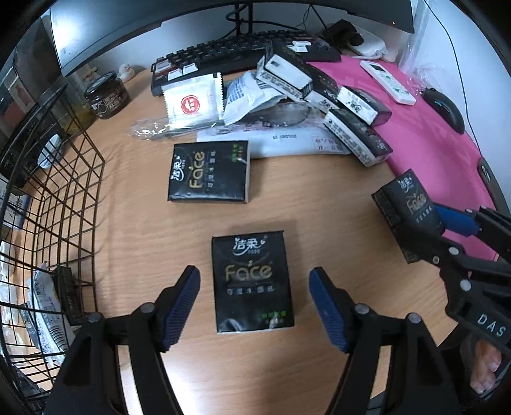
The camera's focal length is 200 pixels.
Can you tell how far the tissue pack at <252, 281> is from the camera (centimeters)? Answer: Approximately 11.7 cm.
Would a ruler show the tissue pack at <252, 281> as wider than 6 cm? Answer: Nope.
